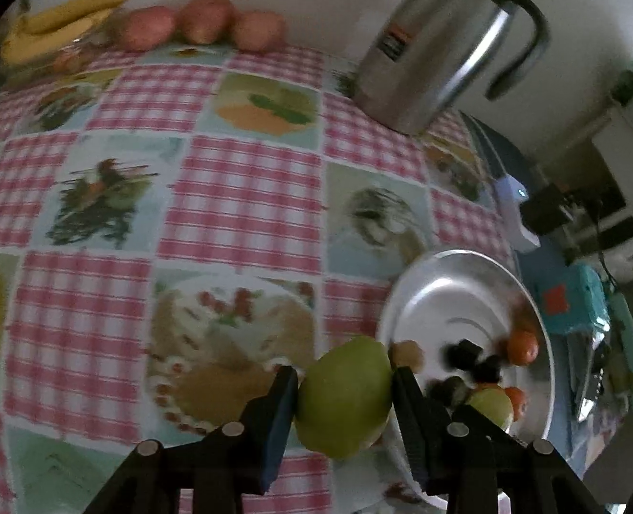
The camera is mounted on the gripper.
Quick one: depth of the point at [533, 101]?
A. 24 inches B. 16 inches C. 10 inches D. 36 inches
Answer: B
How far from the camera would you say the point at [322, 217] is?
A. 5 inches B. 10 inches
Answer: B
The point at [263, 75] is further than the point at [116, 162] by how much? A rough figure will do.
Answer: 4 inches
Estimate the camera's range to the point at [416, 267].
A. 8 inches B. 29 inches C. 15 inches D. 53 inches
Answer: A
